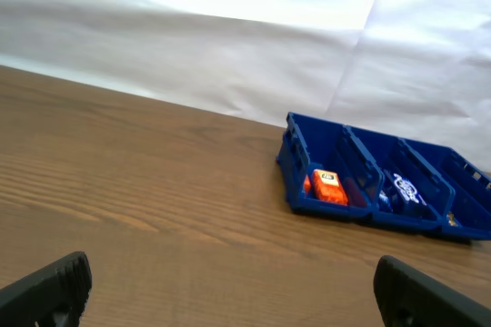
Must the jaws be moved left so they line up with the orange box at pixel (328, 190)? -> No.
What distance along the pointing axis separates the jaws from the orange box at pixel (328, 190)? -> About 10.9 inches.
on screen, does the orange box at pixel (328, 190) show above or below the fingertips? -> Above.
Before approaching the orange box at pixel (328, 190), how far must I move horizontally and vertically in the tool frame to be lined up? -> Right by 4.7 inches; down by 5.3 inches.
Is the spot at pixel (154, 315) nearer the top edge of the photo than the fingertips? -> No.
